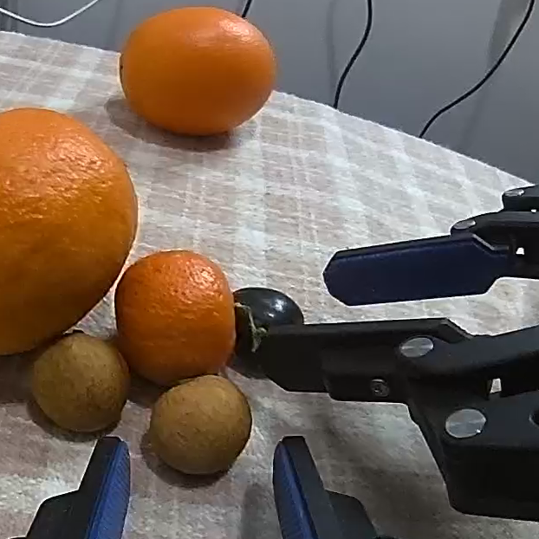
Query: How wide is the small brown fruit at (200, 421) where the fingers would close on it, in mm?
Result: 24 mm
Query: Estimate depth: the small brown fruit at (200, 421). Give it in mm.
Result: 124 mm
Query: Let me check the distance from the big orange at (7, 230) to the small brown fruit at (200, 421). Give it in mm.
Result: 62 mm
